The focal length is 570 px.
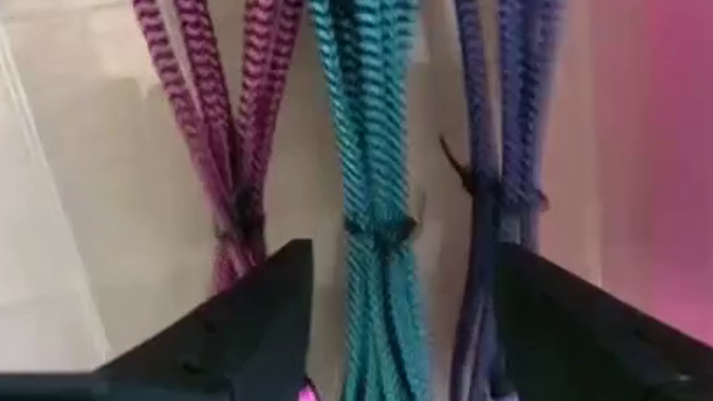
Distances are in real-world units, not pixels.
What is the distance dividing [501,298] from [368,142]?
0.036 metres

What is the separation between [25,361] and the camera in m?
0.123

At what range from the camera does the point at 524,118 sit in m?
0.115

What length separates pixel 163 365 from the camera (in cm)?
6.1

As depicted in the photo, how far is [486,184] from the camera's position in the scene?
119 mm

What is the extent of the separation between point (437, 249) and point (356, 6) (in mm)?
58

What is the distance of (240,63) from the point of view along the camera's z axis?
0.106 m

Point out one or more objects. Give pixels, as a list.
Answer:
- teal braided USB cable (374, 107)
- magenta cable (204, 60)
- purple cable (510, 56)

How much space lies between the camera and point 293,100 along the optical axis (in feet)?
0.365

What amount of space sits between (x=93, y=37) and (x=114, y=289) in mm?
53

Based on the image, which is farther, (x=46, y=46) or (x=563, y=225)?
(x=563, y=225)

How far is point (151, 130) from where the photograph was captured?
114 millimetres

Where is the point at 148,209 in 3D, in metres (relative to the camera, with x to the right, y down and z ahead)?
(-0.044, 0.002, 0.119)

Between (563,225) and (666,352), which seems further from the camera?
(563,225)

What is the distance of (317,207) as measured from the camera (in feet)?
0.399

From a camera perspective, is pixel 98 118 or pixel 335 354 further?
pixel 335 354

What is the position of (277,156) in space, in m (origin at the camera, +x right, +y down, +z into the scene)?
(-0.016, -0.009, 0.116)

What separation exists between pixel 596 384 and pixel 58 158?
102mm
